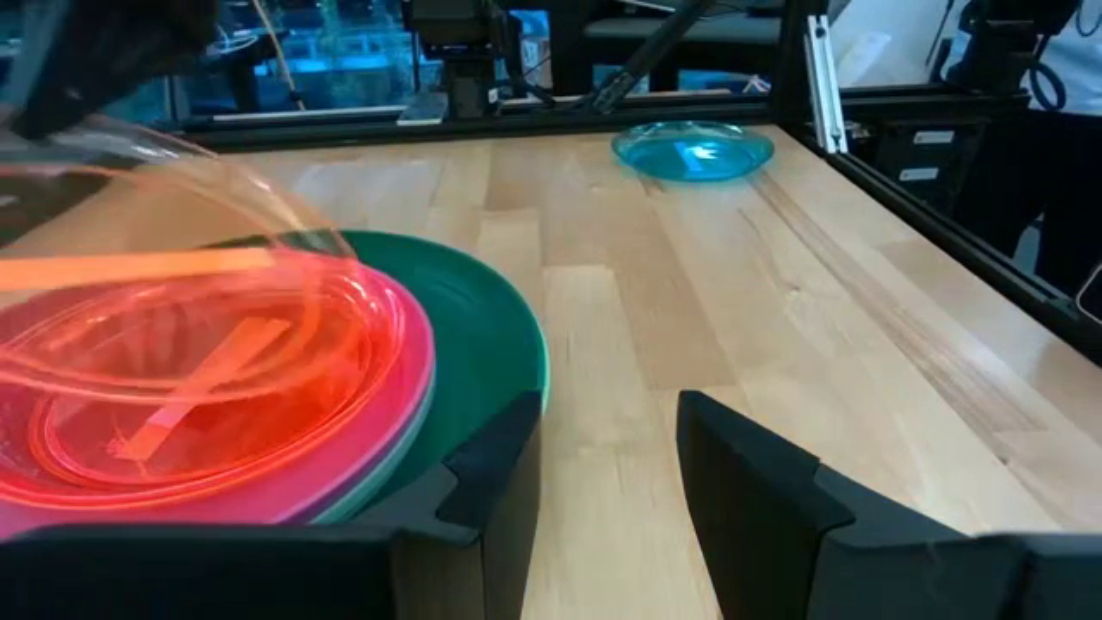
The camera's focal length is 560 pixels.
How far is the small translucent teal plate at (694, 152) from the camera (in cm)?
54.2
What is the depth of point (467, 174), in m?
0.537
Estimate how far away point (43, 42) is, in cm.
20.5
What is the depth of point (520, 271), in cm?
38.3
